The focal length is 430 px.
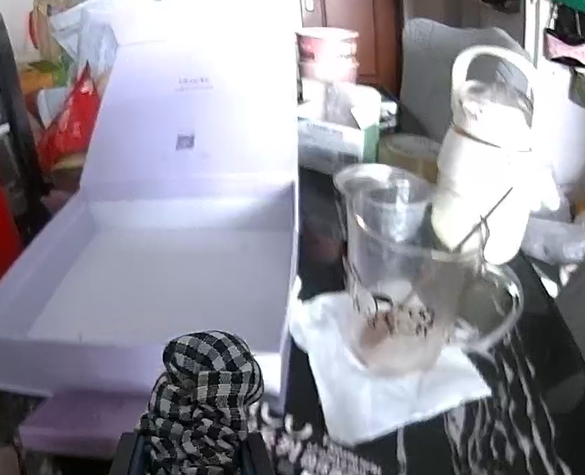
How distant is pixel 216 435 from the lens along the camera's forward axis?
103 millimetres

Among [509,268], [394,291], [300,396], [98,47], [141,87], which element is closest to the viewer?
[394,291]

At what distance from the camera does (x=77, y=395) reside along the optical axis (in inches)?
9.43

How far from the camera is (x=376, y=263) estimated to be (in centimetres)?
23.3

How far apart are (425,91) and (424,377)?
0.699m

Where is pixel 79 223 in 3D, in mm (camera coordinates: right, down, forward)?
(-211, -21, 400)

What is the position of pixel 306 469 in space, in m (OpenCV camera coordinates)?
(0.011, 0.114, 0.196)

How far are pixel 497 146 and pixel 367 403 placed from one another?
0.235 m

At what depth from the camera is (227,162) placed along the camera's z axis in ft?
1.350

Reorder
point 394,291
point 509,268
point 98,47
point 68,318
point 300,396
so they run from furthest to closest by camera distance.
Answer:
point 98,47
point 509,268
point 68,318
point 300,396
point 394,291

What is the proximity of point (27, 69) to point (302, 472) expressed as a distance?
71.1cm

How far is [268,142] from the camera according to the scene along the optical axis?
41.9 cm

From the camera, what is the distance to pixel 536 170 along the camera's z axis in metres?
0.344

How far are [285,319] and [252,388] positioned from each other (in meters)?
0.131

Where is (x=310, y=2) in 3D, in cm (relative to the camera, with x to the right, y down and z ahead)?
(27.1, -210.6, 349.1)

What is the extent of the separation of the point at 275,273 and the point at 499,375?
0.202 metres

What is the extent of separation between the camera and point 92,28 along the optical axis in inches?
22.12

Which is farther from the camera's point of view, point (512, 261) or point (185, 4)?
point (185, 4)

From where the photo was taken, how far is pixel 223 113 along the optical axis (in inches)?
17.15

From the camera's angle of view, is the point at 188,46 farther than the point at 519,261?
Yes

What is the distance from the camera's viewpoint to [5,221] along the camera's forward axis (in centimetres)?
36.0

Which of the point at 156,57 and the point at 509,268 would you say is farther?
the point at 156,57

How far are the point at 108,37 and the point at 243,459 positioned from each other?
62.6 cm
